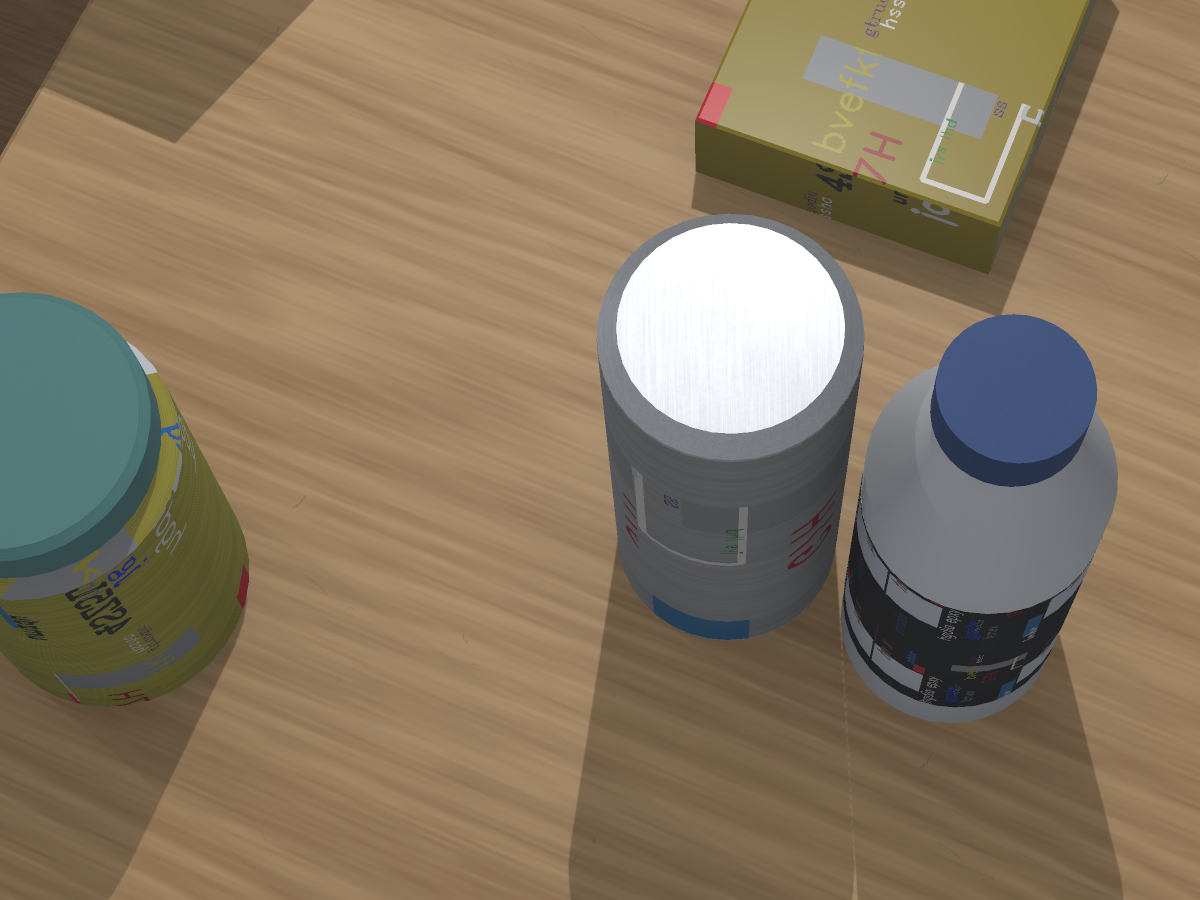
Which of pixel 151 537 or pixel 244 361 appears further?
pixel 244 361

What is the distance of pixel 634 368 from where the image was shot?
0.503 metres

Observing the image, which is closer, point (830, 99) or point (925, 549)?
point (925, 549)

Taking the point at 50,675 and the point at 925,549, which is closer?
the point at 925,549

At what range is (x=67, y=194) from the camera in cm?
67.2

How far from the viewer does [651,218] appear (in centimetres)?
66.2

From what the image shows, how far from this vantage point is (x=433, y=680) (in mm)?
622

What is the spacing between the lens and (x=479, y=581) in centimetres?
63.0

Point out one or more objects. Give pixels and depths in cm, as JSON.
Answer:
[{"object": "can", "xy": [729, 420], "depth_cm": 49.9}]

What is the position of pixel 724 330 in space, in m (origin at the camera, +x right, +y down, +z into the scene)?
(0.024, -0.023, 0.505)

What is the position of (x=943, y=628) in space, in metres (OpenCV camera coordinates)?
(0.073, 0.038, 0.543)

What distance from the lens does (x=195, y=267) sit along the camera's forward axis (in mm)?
663

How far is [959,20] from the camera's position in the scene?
64.5 centimetres

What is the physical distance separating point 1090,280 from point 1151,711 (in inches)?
4.43

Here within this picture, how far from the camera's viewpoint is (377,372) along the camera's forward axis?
2.134 feet

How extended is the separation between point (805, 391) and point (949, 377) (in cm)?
3.2

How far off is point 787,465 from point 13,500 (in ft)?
0.514

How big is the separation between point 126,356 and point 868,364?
201mm
